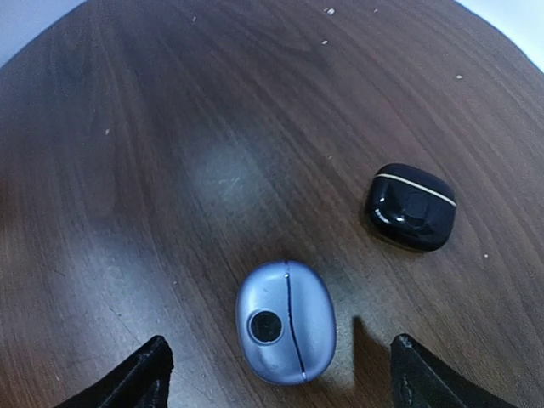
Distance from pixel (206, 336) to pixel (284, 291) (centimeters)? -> about 5.8 centimeters
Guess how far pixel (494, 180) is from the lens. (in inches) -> about 6.5 inches
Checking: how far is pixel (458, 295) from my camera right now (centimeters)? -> about 14.2 centimeters
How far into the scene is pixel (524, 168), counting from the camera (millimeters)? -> about 166 millimeters
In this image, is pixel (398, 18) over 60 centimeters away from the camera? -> no
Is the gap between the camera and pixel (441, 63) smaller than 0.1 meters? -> no
